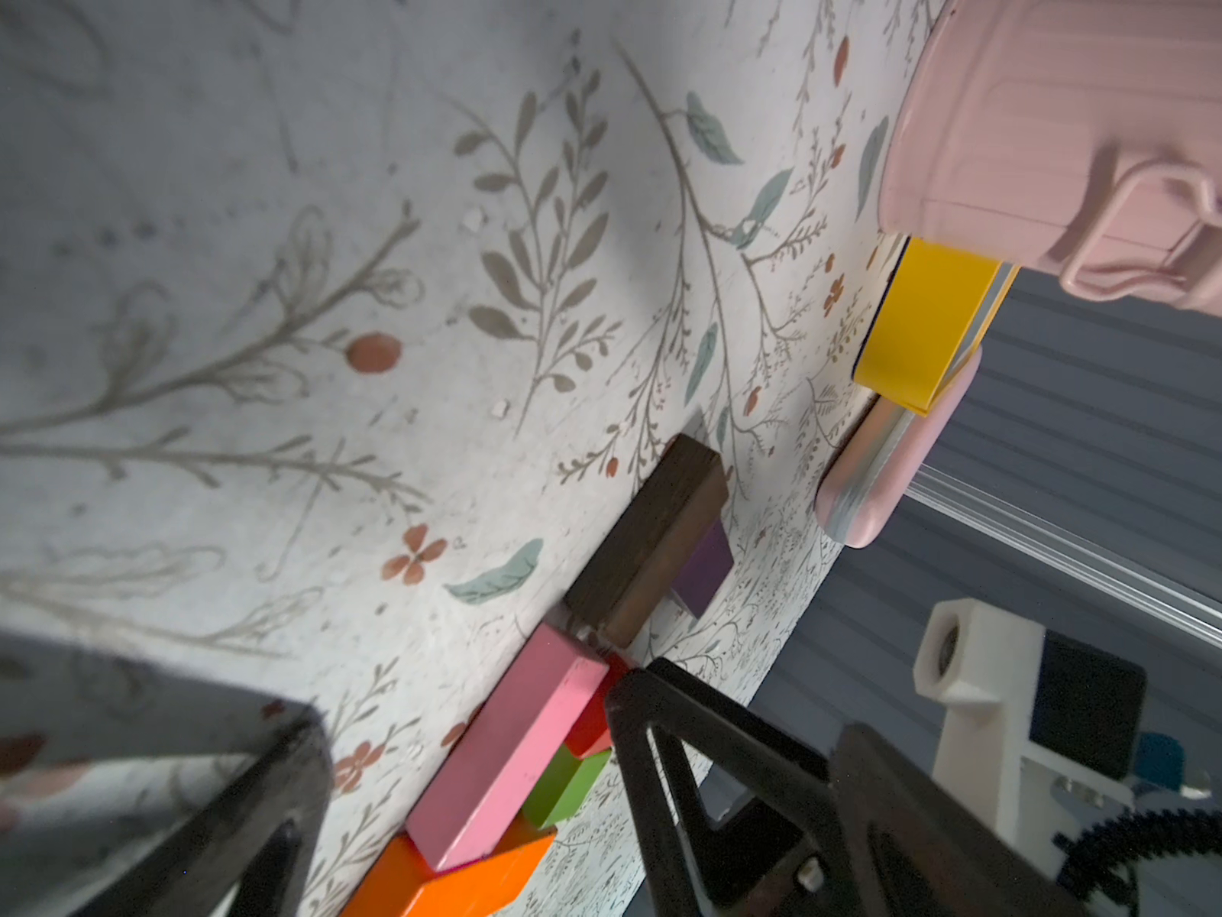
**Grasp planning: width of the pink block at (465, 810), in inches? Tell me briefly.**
Looks like 1.0 in.

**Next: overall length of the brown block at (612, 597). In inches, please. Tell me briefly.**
Roughly 2.3 in.

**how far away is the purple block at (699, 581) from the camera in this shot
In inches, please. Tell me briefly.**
Estimated at 7.7 in.

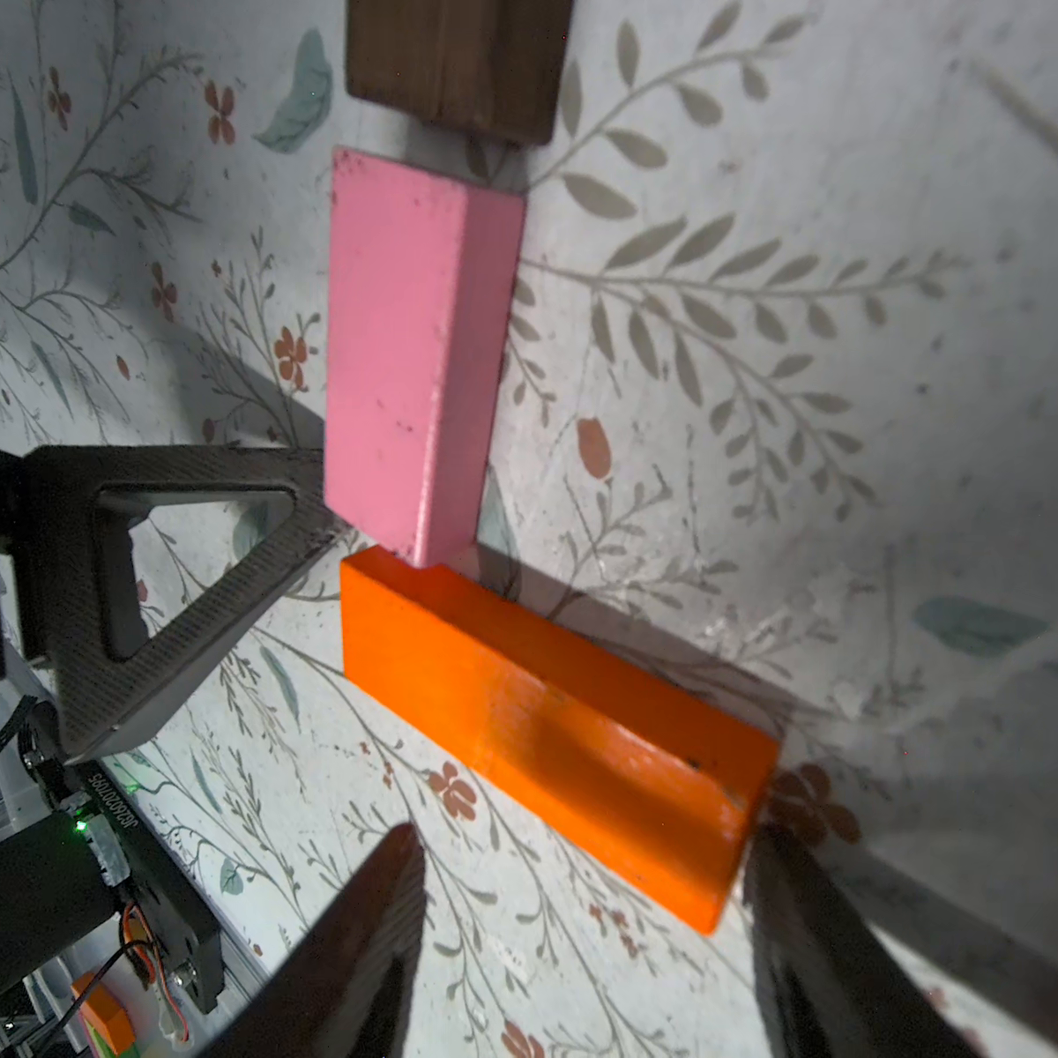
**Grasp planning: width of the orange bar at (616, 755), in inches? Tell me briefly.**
Looks like 1.2 in.

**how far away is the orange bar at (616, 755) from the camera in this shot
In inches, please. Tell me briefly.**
Estimated at 3.6 in.

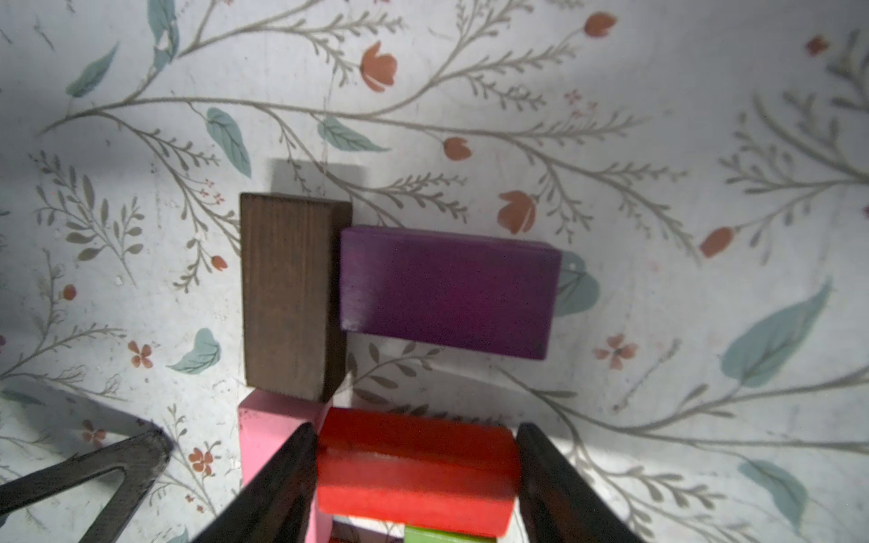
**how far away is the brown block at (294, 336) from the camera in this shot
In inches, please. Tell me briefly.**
Estimated at 3.7 in.

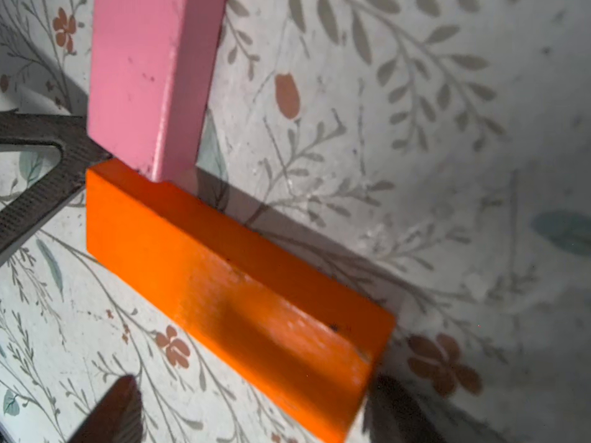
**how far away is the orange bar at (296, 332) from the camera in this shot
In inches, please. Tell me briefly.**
Estimated at 3.5 in.

